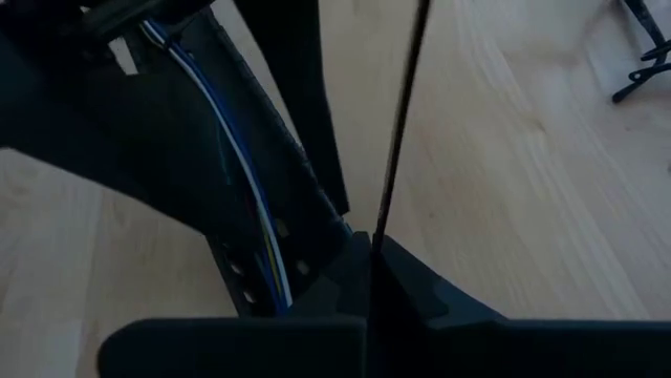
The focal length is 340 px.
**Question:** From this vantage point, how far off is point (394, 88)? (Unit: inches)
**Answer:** 8.6 inches

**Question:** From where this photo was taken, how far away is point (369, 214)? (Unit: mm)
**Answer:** 180 millimetres

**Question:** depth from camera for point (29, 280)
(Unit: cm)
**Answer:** 17.6 centimetres

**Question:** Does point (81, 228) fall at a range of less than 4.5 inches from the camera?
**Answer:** Nope

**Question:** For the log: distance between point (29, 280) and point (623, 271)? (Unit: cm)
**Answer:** 29.6 centimetres

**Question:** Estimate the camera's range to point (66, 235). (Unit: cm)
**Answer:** 18.7 centimetres

